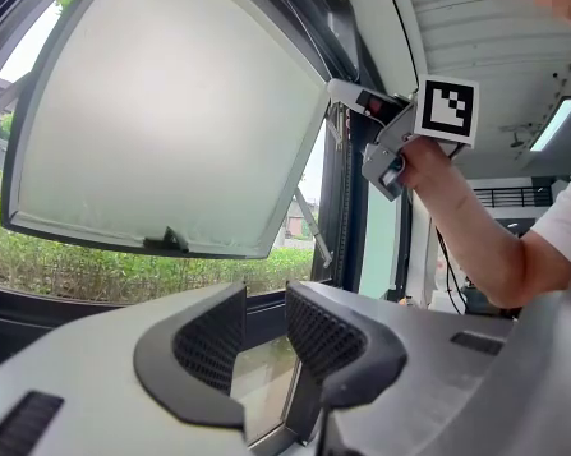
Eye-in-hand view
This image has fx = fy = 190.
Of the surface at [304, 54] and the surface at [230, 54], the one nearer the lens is the surface at [230, 54].
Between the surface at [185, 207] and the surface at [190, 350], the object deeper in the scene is the surface at [185, 207].
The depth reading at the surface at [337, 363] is 8 cm.
